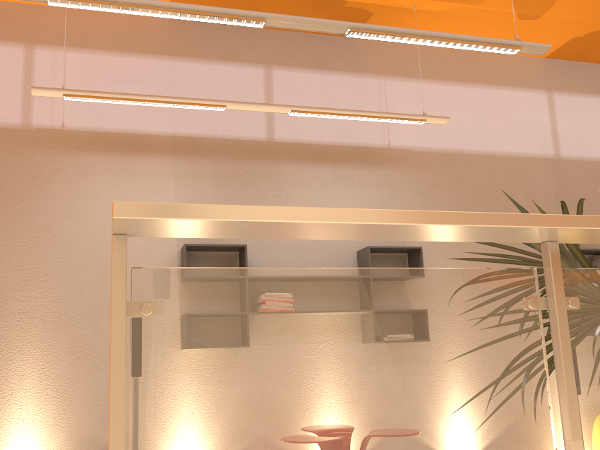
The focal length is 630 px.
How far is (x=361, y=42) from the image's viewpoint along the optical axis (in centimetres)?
586

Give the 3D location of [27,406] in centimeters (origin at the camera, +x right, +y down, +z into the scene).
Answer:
(-196, 130, 441)

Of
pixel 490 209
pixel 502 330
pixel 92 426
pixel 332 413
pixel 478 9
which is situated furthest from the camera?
pixel 490 209

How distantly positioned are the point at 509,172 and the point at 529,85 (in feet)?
3.21

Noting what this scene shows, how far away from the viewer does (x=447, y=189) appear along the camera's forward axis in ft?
19.0

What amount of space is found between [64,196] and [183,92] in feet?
4.29

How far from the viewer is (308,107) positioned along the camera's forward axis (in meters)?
4.81

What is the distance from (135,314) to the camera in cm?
122

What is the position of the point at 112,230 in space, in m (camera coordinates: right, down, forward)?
(-0.36, 0.01, 1.18)

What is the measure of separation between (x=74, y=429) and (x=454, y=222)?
13.2 feet

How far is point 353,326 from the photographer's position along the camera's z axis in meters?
1.36

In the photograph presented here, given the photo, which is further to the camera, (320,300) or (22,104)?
(22,104)

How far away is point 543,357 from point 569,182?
206 inches

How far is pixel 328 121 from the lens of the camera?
559 cm

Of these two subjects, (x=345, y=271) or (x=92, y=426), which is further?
(x=92, y=426)

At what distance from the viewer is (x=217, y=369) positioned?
1253 mm

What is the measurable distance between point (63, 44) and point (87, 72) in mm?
298

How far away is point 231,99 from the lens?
211 inches

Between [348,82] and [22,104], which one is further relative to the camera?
[348,82]

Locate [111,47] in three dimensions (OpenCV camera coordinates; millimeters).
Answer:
(-1560, -1463, 5152)

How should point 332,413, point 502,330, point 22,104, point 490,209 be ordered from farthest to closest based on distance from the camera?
1. point 490,209
2. point 22,104
3. point 502,330
4. point 332,413

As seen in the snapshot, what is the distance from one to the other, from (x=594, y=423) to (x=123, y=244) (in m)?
1.15

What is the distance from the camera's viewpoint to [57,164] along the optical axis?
4.83m
